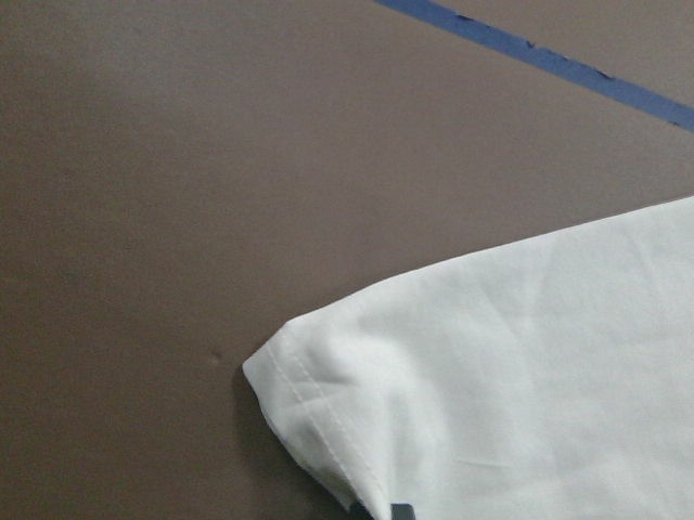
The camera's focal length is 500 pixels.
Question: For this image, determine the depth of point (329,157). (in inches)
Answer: About 7.3in.

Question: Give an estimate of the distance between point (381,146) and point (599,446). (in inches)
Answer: About 5.0in.

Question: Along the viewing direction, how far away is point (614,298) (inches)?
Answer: About 7.0in.

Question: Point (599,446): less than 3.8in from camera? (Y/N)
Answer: N.

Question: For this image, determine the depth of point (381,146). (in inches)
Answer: About 7.4in.

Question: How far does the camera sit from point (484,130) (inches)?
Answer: About 7.5in.

